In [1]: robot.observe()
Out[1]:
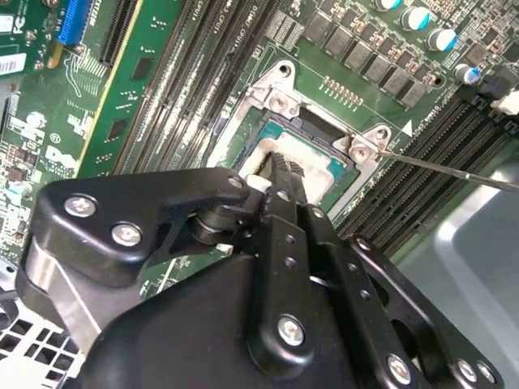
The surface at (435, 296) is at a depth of 162 mm.
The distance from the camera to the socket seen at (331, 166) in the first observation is 160 mm.
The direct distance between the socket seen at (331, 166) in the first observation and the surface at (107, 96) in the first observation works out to 103 mm.
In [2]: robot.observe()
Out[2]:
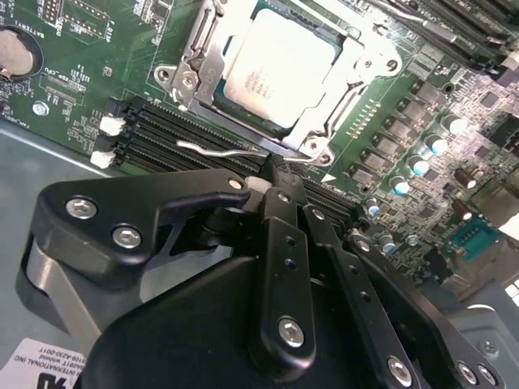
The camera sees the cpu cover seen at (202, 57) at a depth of 146 mm.
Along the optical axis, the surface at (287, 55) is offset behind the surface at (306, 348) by 82 mm.
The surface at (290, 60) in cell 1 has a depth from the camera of 141 mm.
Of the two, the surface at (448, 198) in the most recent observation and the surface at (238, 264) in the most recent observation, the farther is the surface at (448, 198) in the most recent observation.
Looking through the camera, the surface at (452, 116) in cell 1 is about 149 mm away.
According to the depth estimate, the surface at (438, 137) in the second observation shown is 163 mm from the camera.
